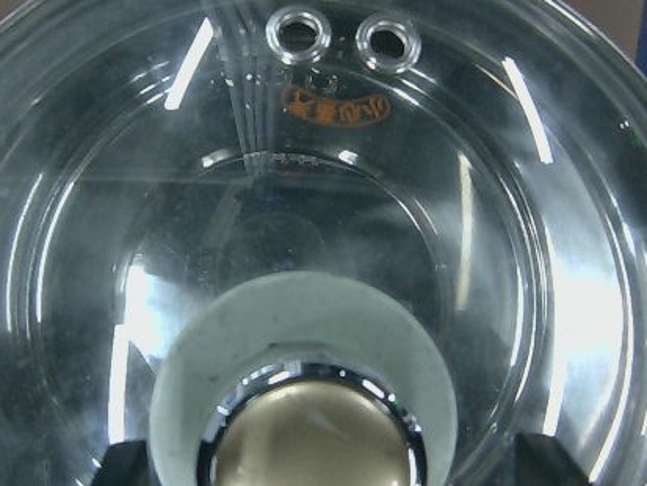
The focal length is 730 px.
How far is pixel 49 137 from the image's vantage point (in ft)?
0.65

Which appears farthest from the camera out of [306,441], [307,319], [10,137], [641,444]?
[641,444]

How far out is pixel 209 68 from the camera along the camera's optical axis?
0.20 metres

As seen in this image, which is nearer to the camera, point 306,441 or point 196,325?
point 306,441

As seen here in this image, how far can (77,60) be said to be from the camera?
18.9 cm

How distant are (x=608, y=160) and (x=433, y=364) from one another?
0.08 m

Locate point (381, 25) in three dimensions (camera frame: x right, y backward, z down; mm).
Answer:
(16, -197, -59)

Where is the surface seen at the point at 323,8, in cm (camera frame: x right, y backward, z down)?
(0.0, -19.5, -6.4)

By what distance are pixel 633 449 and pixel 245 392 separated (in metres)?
0.13

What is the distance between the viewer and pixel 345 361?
0.470 ft

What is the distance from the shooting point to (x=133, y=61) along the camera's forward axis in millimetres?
196

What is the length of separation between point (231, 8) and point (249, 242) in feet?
0.23

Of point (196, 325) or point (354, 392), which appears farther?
point (196, 325)

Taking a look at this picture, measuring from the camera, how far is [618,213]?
206mm

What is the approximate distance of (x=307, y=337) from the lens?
0.16 m

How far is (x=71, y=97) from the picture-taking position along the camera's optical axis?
19.5cm

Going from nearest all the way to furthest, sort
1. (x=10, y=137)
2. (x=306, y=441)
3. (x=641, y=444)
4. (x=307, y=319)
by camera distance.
(x=306, y=441), (x=307, y=319), (x=10, y=137), (x=641, y=444)

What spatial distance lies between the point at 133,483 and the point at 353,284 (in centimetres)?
6.2

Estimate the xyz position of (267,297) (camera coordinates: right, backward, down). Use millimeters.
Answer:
(-13, -162, 12)

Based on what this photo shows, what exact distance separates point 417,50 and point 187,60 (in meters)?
0.06

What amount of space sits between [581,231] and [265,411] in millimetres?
116

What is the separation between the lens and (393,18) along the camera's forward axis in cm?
19.6

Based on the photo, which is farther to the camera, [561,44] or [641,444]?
[641,444]
